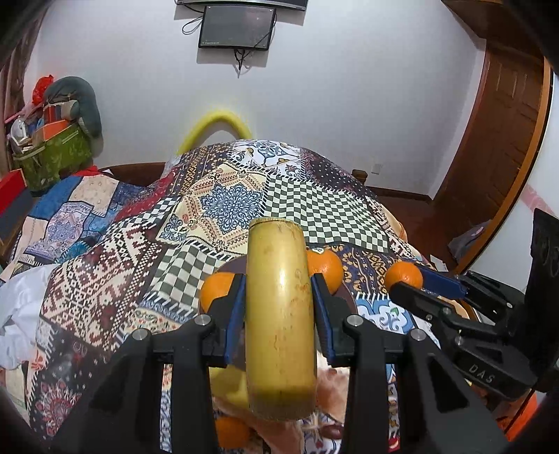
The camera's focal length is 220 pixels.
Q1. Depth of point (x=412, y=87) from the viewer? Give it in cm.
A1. Approximately 114.0 cm.

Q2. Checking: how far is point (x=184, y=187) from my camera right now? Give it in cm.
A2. It's 46.0 cm away.

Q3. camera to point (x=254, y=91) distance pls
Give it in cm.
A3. It's 110.4 cm away.

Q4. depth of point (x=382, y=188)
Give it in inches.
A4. Looks like 70.6 in.

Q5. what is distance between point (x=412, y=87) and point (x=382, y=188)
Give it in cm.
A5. roughly 95.9 cm

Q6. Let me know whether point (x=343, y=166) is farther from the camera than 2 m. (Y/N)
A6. N

